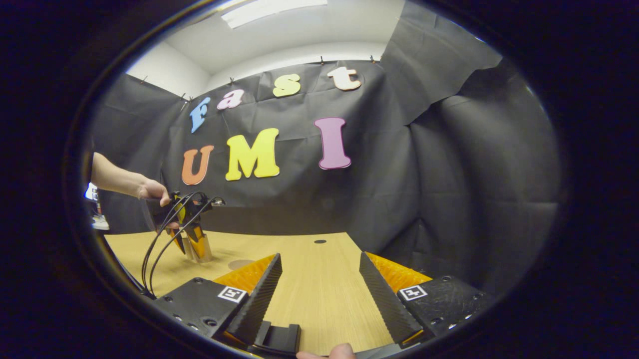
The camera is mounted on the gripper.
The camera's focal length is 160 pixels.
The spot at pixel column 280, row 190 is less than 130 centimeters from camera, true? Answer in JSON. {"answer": true}
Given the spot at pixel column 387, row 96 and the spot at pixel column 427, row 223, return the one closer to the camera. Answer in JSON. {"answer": "spot at pixel column 427, row 223"}
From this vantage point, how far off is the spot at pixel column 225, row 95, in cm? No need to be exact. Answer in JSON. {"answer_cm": 99}
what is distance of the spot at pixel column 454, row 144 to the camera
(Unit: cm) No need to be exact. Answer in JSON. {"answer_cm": 42}
